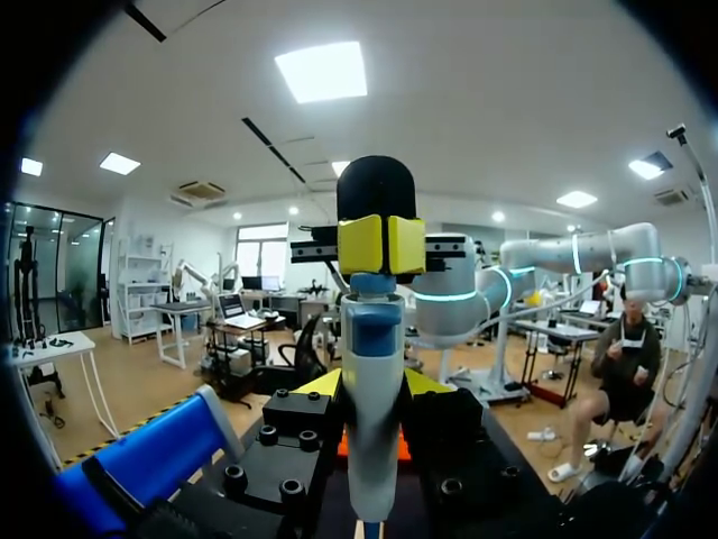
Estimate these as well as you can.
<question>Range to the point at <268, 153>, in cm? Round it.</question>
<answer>236cm.</answer>
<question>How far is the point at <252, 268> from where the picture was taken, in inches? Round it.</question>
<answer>218in.</answer>
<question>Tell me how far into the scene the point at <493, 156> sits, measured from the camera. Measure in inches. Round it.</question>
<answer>90in.</answer>
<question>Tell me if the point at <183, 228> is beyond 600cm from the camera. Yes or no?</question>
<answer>No.</answer>
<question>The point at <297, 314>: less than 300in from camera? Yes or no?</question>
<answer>Yes.</answer>
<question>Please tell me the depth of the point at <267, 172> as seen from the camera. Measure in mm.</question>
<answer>2880mm.</answer>
